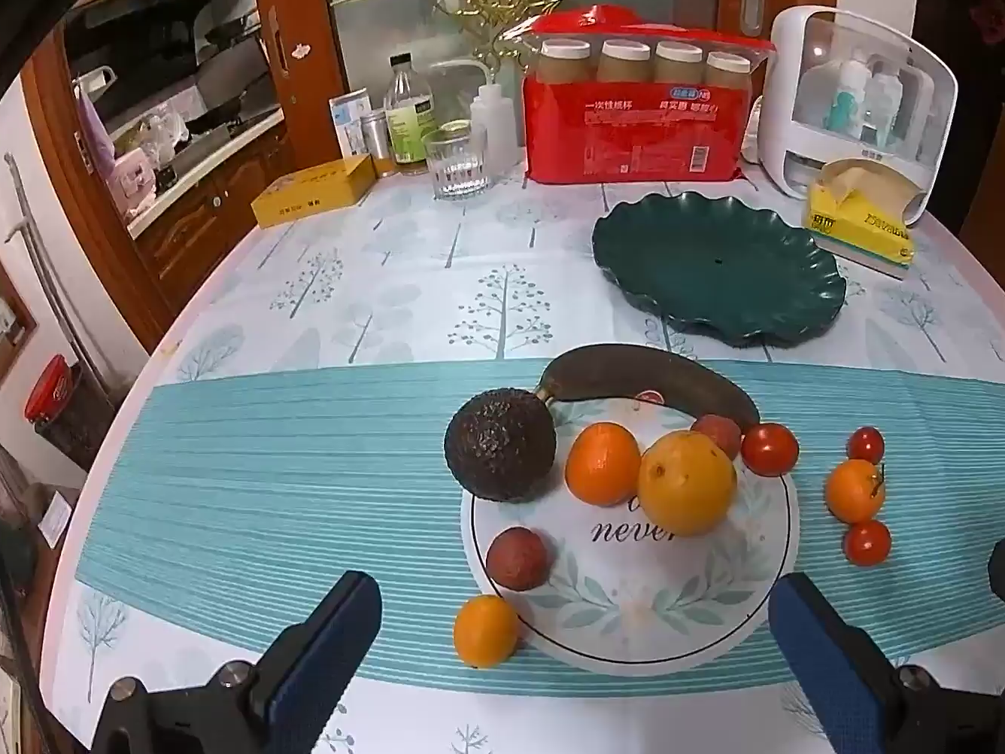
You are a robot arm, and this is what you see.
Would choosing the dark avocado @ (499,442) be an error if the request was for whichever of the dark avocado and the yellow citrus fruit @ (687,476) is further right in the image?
Yes
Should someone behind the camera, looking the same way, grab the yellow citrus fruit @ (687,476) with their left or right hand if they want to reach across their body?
Left
